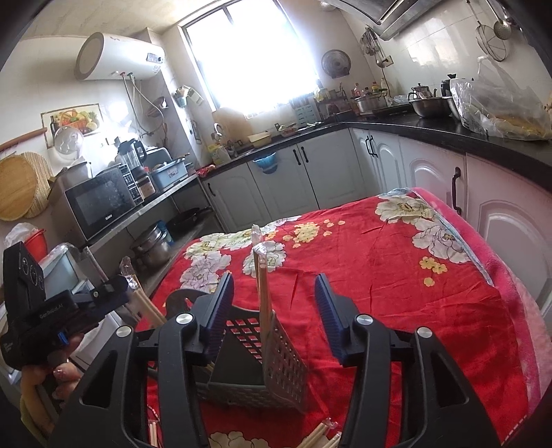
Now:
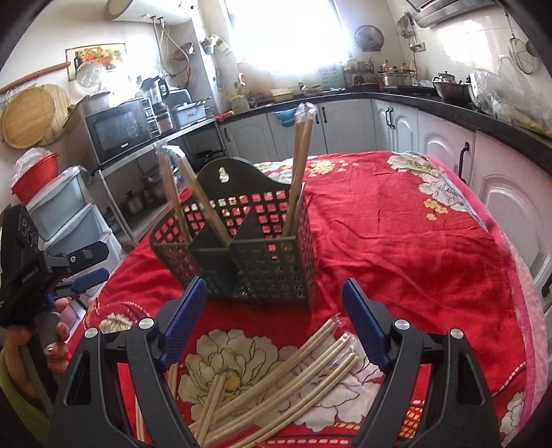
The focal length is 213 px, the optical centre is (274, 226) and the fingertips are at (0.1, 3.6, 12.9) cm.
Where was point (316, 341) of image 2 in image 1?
[310, 442]
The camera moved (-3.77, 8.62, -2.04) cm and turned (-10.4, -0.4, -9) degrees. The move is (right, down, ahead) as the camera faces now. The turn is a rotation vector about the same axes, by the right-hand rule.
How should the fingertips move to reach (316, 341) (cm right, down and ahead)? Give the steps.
Same point in image 1: (310, 442)
Lens distortion: too large to triangulate
Estimated depth ≈ 18.7 cm
Right of the camera ≈ 4.2 cm
Down from the camera ≈ 11.4 cm
Offset = (right, down, depth) - fingertips = (4.2, 11.4, 18.7) - (0.1, 3.6, 12.9) = (4.1, 7.8, 5.8) cm
Is that point where the fingertips would close? no
